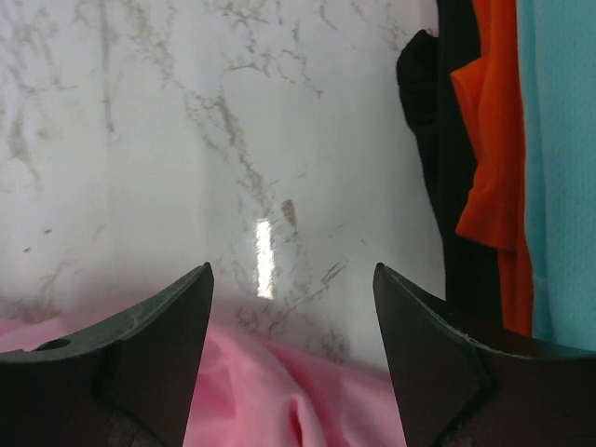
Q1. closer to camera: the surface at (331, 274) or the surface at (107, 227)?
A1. The surface at (331, 274).

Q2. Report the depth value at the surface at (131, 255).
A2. Approx. 22.1 centimetres.

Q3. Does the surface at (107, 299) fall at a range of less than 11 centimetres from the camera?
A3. No.

